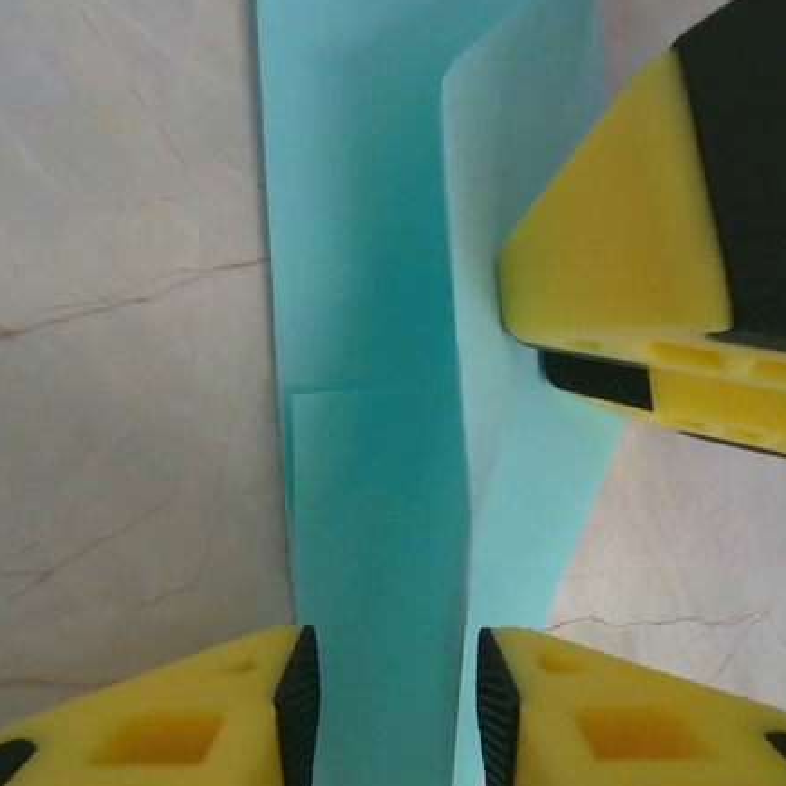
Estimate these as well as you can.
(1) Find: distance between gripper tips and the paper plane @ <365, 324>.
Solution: The paper plane @ <365, 324> is 5.3 cm away.
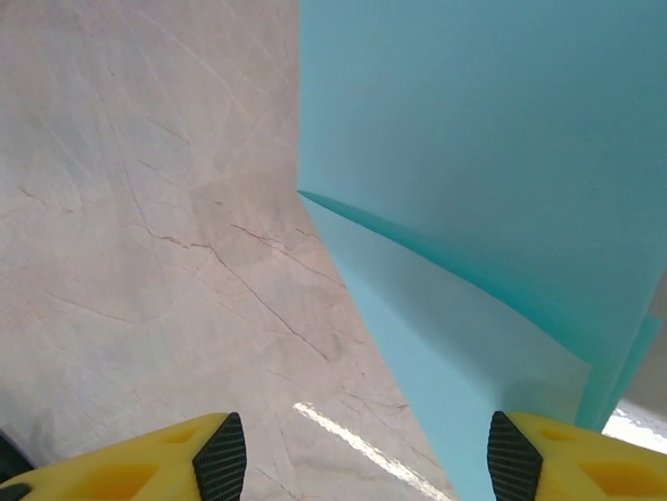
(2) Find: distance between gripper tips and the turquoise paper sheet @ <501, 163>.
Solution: The turquoise paper sheet @ <501, 163> is 6.6 cm away.
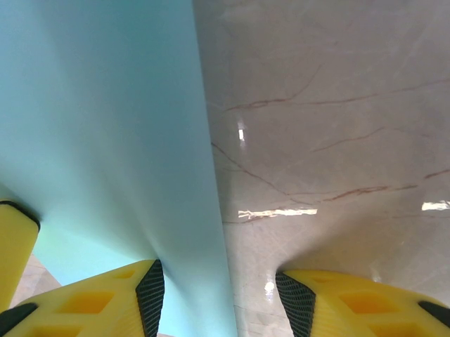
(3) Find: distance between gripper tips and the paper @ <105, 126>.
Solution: The paper @ <105, 126> is 6.1 cm away.
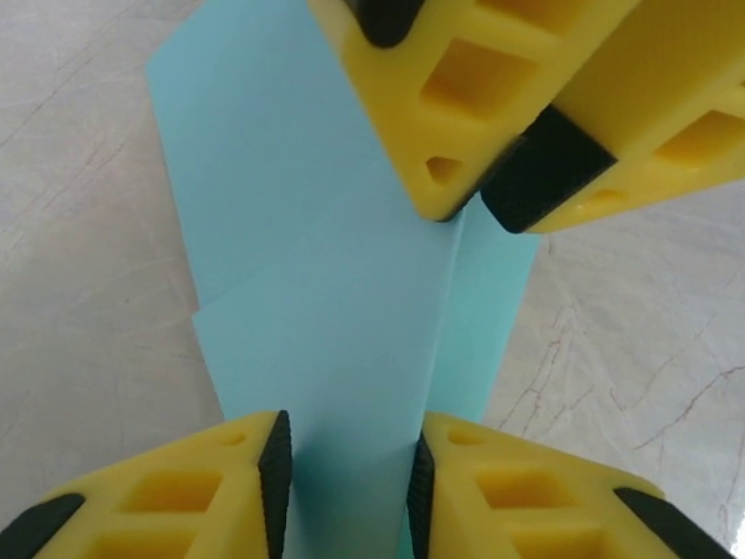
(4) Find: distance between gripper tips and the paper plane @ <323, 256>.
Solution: The paper plane @ <323, 256> is 3.9 cm away.
